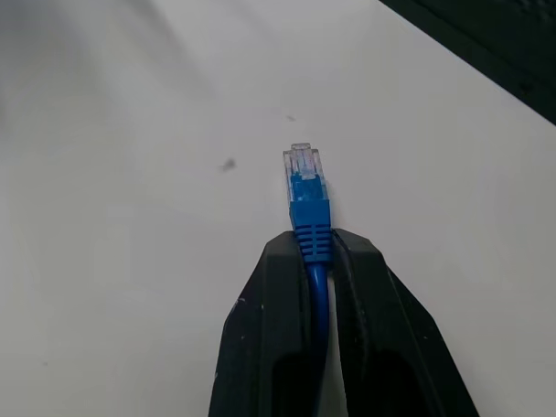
(1) Work out how far point x=371, y=300 is from the camera's viewpoint.
Solution: 6.8 cm
(2) Which would the camera see as farther away: point x=491, y=61 or point x=325, y=368?
Solution: point x=491, y=61
(3) Estimate depth: point x=529, y=117.
Solution: 14.9 cm
(4) Length of the straight line joining point x=531, y=92 and point x=522, y=70?
Solution: 1.0 cm
(5) What distance is point x=153, y=12 from the camera at?
Solution: 17.0 cm
(6) Could you check if point x=522, y=70 is closer to the camera than 20 cm?
Solution: yes
(7) Between point x=529, y=117 and point x=491, y=61, how far is it?
Solution: 2.9 cm
(8) Depth estimate for point x=531, y=92, please.
Solution: 14.8 cm
